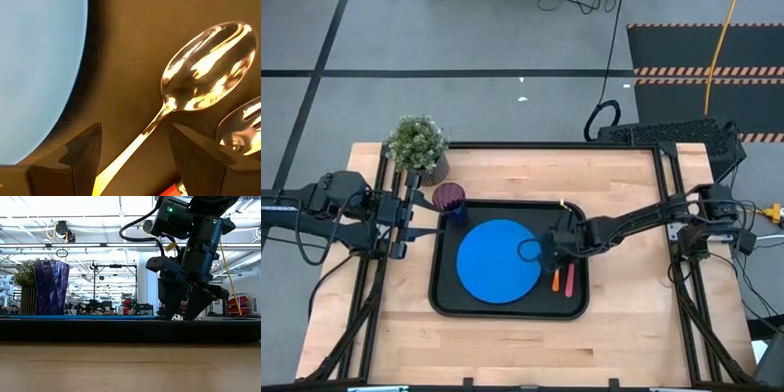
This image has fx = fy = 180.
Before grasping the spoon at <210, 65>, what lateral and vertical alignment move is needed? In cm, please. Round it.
4 centimeters right / 4 centimeters up
